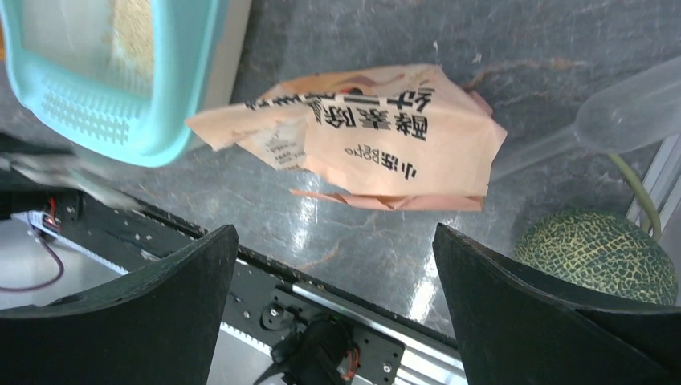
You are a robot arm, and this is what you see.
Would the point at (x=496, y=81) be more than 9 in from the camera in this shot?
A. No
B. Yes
B
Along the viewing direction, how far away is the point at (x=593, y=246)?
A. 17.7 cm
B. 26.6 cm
B
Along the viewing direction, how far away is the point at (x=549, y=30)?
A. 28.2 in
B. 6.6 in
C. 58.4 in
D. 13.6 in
D
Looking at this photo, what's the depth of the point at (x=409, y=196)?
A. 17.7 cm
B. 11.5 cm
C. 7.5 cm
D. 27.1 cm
D
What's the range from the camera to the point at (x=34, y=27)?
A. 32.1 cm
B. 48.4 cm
B
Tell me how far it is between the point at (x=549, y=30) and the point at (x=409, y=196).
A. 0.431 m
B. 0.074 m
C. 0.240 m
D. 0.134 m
C
